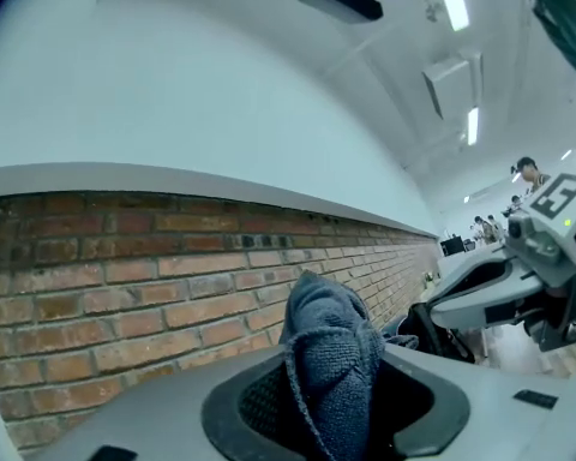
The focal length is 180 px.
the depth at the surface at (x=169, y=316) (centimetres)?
34.8 cm

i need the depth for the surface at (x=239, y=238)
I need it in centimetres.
53.2 cm

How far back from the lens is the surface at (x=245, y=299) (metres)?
0.464 m

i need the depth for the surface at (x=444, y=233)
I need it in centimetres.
316.4 cm

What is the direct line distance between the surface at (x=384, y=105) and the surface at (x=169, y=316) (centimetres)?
281.5 cm

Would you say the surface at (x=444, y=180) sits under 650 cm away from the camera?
yes

